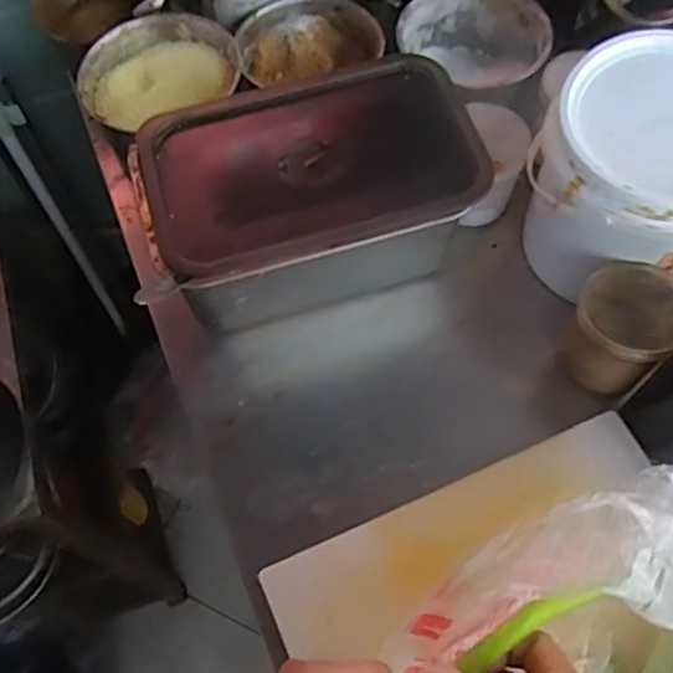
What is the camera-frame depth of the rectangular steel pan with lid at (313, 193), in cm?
63.6
